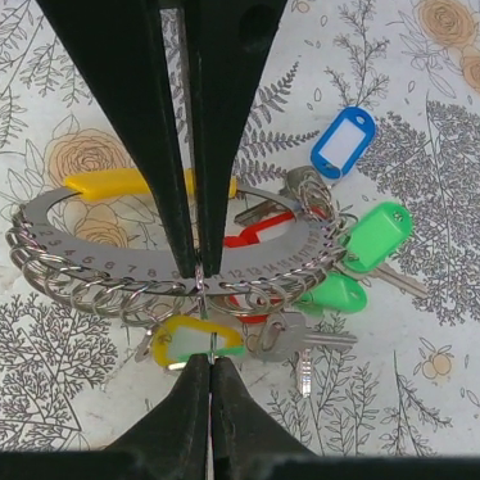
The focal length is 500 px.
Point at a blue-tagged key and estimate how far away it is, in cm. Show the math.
Location: (344, 141)
Endpoints: (326, 129), (361, 156)
Size in the image = √((361 − 326)² + (156 − 129)²) = 44 px
True size ≈ 2.3 cm
Distance = focal length × true size ÷ size in the image = 500 × 2.3 ÷ 44 = 26.1 cm
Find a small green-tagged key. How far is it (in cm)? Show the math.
Location: (379, 234)
Endpoints: (358, 221), (391, 254)
Size in the image = √((391 − 358)² + (254 − 221)²) = 47 px
True size ≈ 2.2 cm
Distance = focal length × true size ÷ size in the image = 500 × 2.2 ÷ 47 = 23.4 cm
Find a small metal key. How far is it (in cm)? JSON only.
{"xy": [284, 336], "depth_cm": 21.2}
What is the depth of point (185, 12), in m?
0.095
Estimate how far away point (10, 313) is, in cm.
21.1
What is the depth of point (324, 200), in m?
0.221
